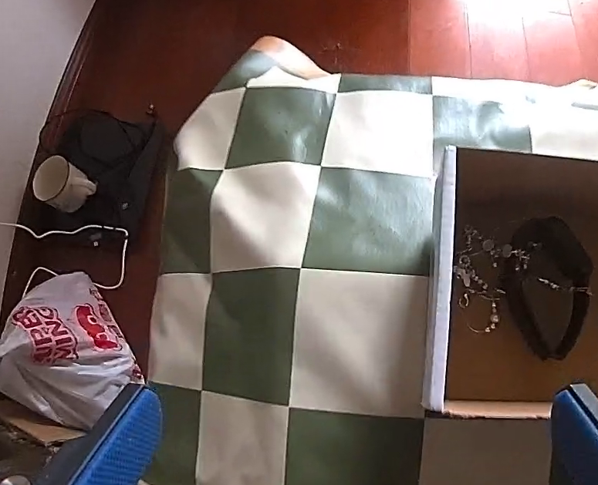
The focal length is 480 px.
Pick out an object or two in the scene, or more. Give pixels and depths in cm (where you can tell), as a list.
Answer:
- green-and-white checked cloth (312,264): 27.7 cm
- black band (552,287)
- plastic bag (65,349): 64.1 cm
- white mug (62,185): 80.1 cm

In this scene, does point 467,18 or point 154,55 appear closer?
point 467,18

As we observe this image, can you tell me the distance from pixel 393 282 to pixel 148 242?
2.173ft

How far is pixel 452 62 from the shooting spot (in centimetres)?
84.1

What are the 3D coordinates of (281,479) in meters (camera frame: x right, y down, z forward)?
(-0.013, 0.135, 0.246)

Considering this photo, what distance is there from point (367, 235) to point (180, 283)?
0.460 ft

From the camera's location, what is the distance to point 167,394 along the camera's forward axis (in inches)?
12.33

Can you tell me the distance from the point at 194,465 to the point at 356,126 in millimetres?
263

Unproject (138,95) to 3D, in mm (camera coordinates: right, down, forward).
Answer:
(-350, -313, 943)

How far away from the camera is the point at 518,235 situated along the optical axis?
23.6 cm

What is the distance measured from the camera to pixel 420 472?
232 millimetres

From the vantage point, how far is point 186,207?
1.128ft

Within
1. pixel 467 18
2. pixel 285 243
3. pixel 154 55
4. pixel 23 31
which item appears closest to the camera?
pixel 285 243

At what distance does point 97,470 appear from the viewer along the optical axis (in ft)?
0.27

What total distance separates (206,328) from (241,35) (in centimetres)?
80.8

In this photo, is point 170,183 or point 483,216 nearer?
point 483,216

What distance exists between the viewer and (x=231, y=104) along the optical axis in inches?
14.56

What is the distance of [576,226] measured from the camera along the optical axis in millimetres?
249
